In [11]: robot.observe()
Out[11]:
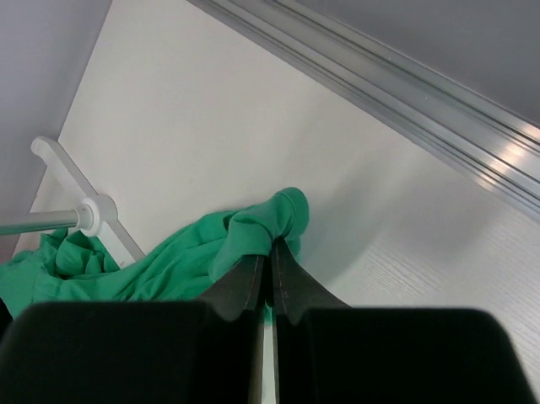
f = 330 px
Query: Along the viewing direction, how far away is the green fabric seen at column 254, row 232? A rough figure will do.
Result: 13 cm.
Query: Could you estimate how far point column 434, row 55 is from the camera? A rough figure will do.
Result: 28 cm.
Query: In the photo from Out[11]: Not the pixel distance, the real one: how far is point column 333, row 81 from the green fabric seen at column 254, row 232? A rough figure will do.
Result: 24 cm.
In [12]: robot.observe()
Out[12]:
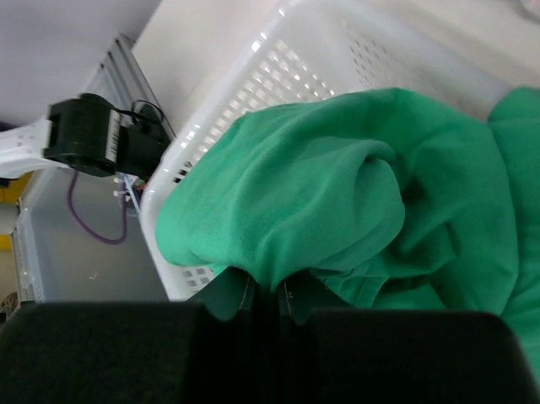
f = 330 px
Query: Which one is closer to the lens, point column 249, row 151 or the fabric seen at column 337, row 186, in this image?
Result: The fabric seen at column 337, row 186.
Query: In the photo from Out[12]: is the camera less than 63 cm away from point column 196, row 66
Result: Yes.
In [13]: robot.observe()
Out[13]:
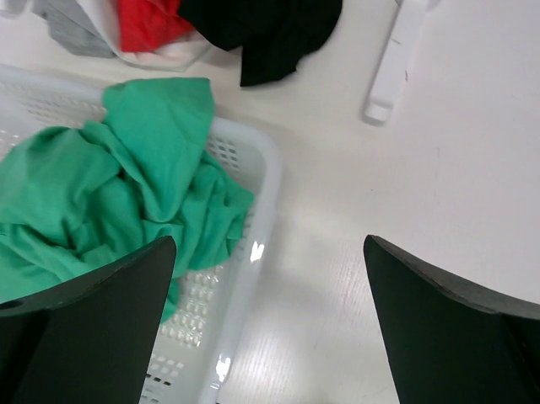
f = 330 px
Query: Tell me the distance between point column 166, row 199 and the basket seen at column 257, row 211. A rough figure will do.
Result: 9 cm.
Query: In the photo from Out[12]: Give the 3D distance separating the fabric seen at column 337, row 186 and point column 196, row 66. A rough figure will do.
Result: 44 cm.
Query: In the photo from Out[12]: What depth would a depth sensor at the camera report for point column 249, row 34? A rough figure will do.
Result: 43 cm.
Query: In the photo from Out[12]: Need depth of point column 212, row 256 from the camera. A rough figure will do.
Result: 10 cm.
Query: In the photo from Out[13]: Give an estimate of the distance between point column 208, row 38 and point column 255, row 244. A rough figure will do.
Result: 22 cm.
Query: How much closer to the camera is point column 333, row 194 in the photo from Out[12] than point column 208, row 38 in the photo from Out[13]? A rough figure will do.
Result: 23 cm.
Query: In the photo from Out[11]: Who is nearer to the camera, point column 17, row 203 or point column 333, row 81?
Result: Point column 333, row 81.
